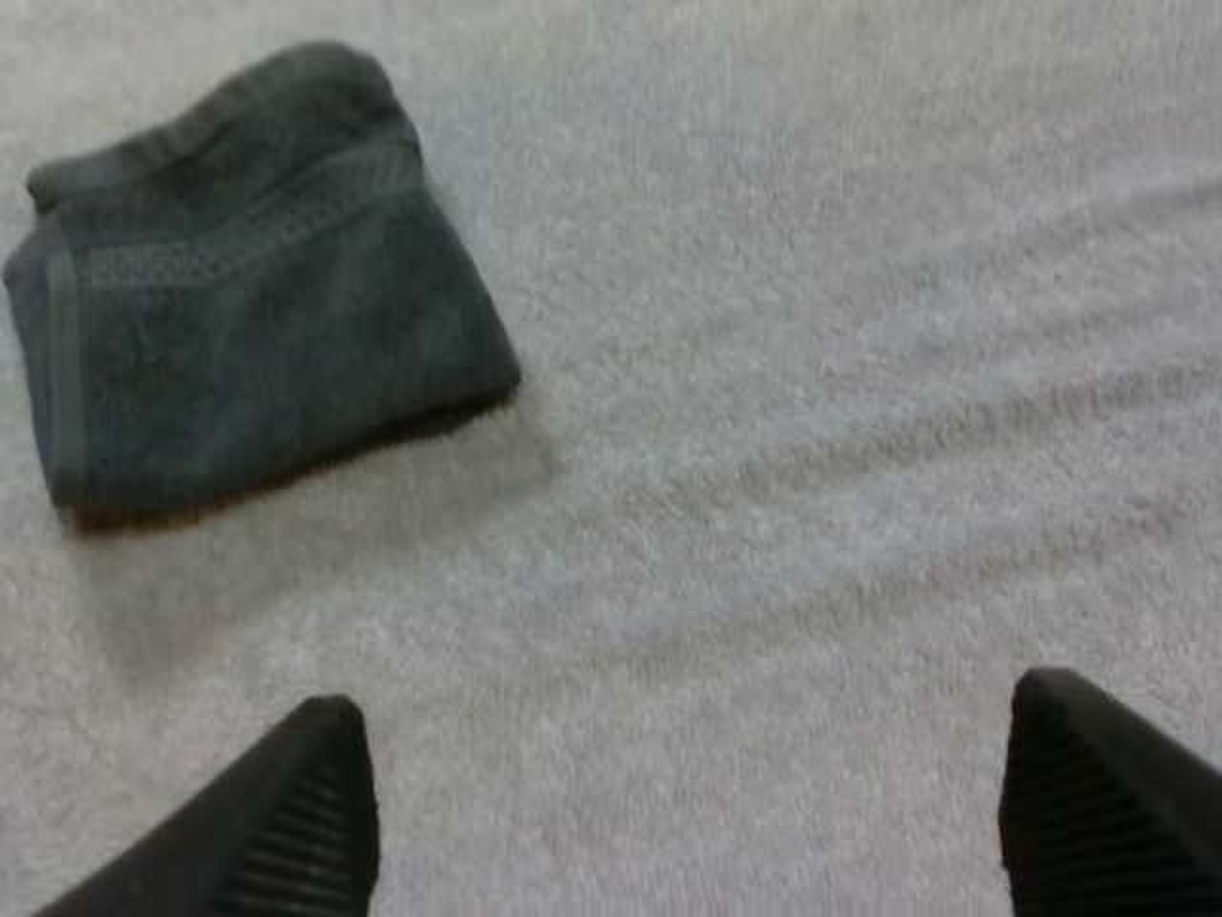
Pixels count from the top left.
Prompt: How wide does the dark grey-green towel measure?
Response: 13.7 cm.

